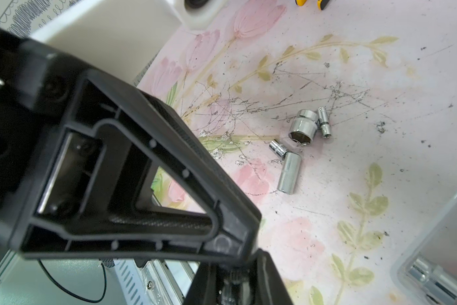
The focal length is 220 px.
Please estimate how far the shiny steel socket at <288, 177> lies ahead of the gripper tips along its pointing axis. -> 0.160 m in the pointing direction.
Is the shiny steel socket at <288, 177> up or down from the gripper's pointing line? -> Shift down.
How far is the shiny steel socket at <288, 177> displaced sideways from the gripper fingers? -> It's 0.065 m to the right.
